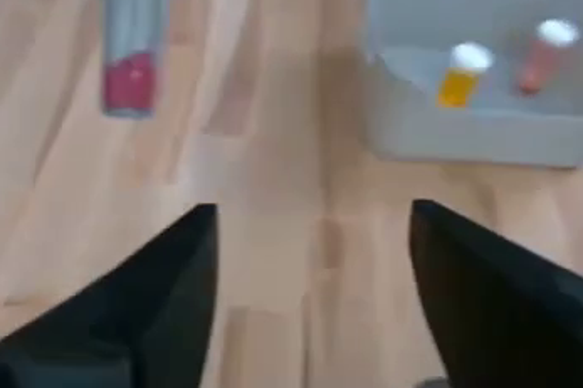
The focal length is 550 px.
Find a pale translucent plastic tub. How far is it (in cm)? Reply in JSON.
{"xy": [439, 5], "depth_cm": 44.6}
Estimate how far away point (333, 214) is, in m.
0.357
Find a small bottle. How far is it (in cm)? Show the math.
Position in the image: (555, 32)
Endpoints: (521, 90), (565, 20)
Span in the image = sqrt((565 - 521)**2 + (90 - 20)**2) = 83 px
Actual span ~ 6.2 cm
Depth = focal length * actual span / span in the image = 550 * 6.2 / 83 = 41.1 cm
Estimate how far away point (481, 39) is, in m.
0.470
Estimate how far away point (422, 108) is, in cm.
35.1
